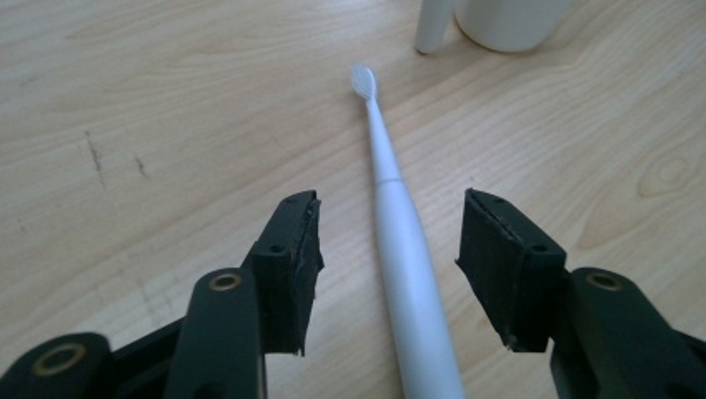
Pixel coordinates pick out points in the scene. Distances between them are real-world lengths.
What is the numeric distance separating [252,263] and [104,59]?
0.233 m

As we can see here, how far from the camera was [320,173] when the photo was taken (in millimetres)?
205

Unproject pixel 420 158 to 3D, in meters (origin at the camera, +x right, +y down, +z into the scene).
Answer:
(0.041, -0.024, 0.212)

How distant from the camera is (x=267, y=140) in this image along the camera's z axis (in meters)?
0.211

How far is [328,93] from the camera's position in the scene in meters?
0.228

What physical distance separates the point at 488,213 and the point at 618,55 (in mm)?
253

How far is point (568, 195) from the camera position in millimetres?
207

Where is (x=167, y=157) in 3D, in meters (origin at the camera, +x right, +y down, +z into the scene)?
(-0.104, -0.024, 0.204)

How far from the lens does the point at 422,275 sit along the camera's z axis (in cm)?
16.4

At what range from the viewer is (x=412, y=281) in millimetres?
162

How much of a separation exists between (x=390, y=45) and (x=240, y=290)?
0.223m

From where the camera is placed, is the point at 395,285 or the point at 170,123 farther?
the point at 170,123

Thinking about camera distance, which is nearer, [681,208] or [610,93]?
[681,208]

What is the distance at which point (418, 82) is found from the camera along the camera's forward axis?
0.772 ft

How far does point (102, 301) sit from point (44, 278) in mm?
32

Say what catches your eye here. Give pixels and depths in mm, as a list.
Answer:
- toothbrush (398, 225): 174 mm
- mug (510, 20): 225 mm

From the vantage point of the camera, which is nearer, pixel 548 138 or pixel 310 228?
pixel 310 228

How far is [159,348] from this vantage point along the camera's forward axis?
0.216 ft
